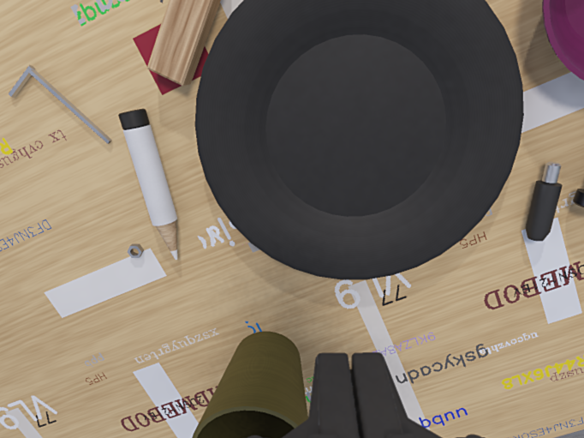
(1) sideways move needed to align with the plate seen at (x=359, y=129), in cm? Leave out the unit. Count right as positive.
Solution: 2.2
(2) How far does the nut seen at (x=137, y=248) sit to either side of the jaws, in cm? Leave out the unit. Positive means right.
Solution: -13.8
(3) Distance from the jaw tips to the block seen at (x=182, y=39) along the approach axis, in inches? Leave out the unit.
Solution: 7.2
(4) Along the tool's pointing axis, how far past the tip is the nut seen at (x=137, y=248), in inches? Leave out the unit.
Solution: 7.9
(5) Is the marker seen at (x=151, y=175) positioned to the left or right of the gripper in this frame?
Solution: left
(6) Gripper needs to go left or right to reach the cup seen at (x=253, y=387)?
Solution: left
